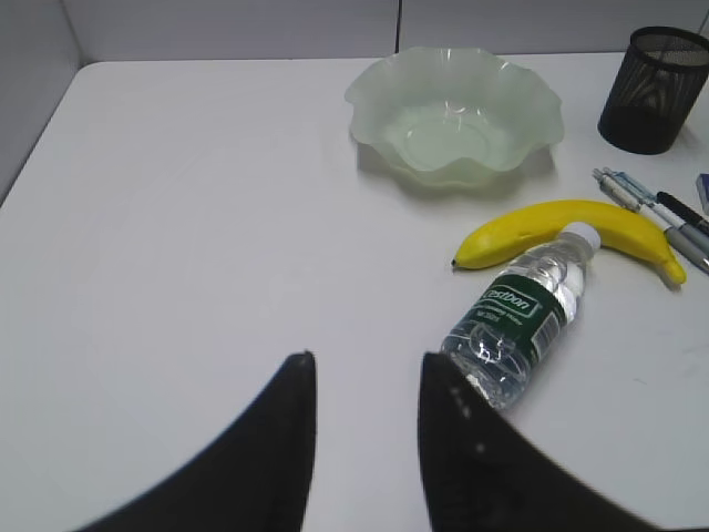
In the photo, the banana located at (626, 232) is found to the right of the gripper.
Compared with the fingertips, the bottle located at (503, 337) sits off to the side by 9.2cm to the right.
For the fingertips to be even with the bottle located at (503, 337), the arm must advance 21.0cm.
